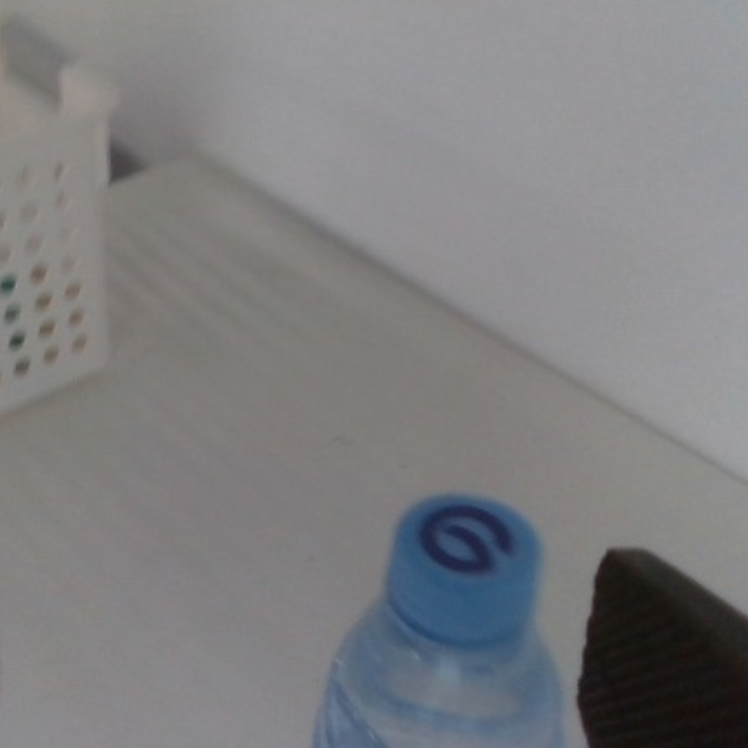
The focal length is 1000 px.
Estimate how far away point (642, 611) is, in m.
0.103
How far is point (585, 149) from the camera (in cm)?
45.9
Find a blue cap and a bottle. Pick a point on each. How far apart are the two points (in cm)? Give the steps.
Blue cap: pixel (468, 552), depth ≈ 20.1 cm
Bottle: pixel (443, 682), depth ≈ 21.0 cm
Difference across the image ≈ 2.9 cm
Depth difference = 21.0 - 20.1 = 0.9 cm
Total distance = √(difference across the image² + depth difference²) = √(2.9² + 0.9²) = 3.0 cm
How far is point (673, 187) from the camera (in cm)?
43.0
